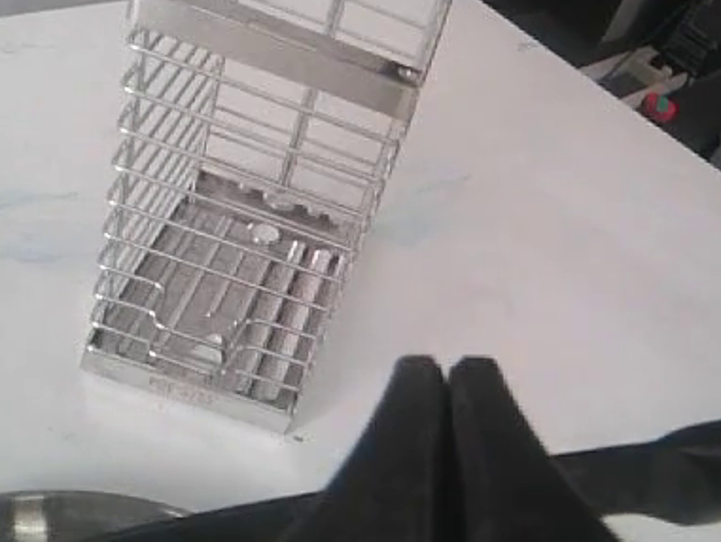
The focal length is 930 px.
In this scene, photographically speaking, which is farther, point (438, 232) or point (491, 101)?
point (491, 101)

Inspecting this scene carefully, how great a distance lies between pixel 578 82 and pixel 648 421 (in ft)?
1.326

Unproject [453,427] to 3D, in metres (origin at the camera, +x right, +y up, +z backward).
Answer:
(0.010, -0.016, -0.098)

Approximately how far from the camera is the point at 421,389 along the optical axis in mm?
106

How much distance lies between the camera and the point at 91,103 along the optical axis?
0.612 meters

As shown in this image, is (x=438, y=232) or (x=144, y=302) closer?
(x=144, y=302)

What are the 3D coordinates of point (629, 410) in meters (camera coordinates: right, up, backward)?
(0.151, -0.078, -0.526)

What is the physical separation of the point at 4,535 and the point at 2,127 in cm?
27.7

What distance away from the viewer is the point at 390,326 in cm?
52.7

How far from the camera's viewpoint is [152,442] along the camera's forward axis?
17.06 inches

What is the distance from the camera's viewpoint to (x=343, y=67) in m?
0.322

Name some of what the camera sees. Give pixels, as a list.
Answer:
- holder (277, 143)

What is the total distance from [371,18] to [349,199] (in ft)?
0.918

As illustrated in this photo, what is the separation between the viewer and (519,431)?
0.317 ft

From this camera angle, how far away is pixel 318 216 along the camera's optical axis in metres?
0.570

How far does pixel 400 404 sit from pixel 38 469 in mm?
342

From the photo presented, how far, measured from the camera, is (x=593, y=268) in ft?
2.025

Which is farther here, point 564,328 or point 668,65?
point 668,65
